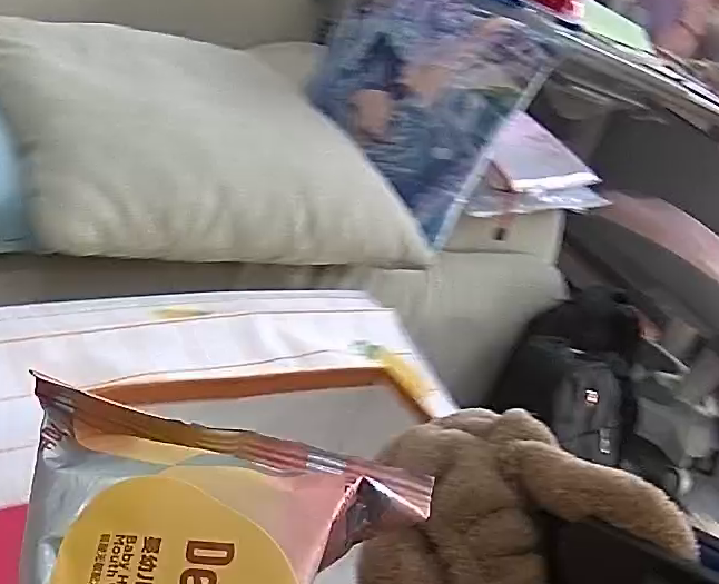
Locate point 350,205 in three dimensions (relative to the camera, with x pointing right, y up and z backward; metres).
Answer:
(-0.008, 0.090, -0.859)

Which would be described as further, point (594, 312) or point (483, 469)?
point (594, 312)

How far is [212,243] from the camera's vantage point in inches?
29.50

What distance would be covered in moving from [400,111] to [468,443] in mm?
882

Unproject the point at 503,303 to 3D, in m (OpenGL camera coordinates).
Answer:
(0.203, -0.011, -1.155)

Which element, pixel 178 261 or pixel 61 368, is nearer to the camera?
pixel 61 368

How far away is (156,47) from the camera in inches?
37.87

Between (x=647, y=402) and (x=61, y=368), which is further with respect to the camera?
(x=647, y=402)

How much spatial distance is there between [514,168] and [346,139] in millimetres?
282

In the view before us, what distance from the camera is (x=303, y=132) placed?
90.3cm

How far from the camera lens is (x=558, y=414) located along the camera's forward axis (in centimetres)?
105.5

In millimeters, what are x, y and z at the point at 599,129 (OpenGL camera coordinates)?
(716, 488, -2351)

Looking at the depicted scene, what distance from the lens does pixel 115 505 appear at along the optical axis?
0.132 meters

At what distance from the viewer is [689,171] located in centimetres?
213.2

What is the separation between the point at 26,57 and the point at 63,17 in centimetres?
52.9

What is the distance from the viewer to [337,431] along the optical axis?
539 mm

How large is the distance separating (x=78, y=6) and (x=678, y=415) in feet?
4.603

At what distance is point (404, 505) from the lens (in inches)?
6.18

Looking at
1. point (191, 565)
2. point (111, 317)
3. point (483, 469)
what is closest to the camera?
point (191, 565)

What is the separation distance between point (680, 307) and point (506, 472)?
161.9 centimetres

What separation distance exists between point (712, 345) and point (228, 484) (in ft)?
5.839

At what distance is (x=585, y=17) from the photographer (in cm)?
149.9

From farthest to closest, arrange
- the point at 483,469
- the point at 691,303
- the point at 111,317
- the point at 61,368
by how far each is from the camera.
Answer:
the point at 691,303
the point at 111,317
the point at 61,368
the point at 483,469
